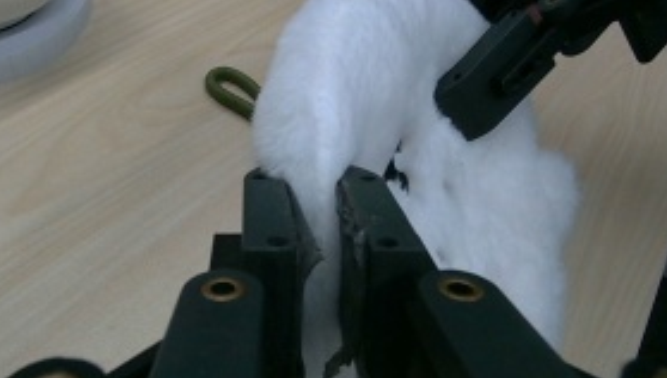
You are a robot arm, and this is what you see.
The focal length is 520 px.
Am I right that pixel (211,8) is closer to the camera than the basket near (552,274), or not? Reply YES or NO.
basket not found
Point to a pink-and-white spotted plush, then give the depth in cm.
not found
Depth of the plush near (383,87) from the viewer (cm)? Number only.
14.4
